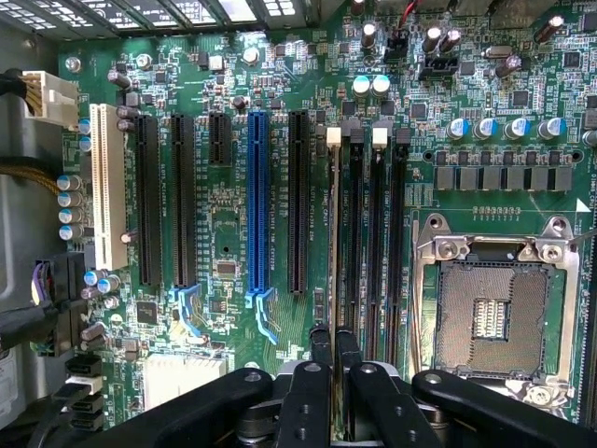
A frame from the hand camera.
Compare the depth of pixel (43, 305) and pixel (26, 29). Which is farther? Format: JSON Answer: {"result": "pixel (26, 29)"}
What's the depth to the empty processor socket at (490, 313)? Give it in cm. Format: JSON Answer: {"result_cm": 18}
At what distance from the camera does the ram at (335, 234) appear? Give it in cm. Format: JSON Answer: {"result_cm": 18}
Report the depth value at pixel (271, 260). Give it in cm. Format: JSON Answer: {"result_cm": 19}
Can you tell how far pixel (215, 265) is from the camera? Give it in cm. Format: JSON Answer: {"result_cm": 20}
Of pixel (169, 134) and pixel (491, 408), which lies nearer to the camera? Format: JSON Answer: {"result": "pixel (491, 408)"}
